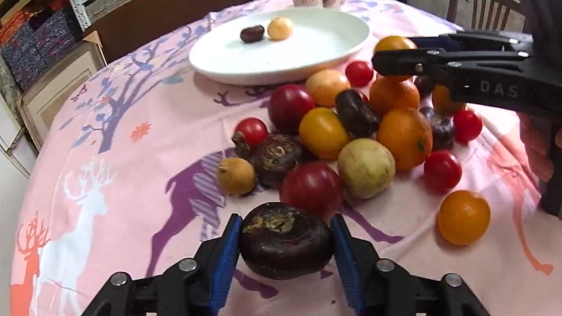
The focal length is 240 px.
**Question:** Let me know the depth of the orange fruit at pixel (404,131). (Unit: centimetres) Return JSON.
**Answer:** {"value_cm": 14.6}

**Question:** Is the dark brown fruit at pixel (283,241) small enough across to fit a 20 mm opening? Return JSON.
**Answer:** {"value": false}

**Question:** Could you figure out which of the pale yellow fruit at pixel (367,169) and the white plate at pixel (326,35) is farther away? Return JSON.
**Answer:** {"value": "white plate"}

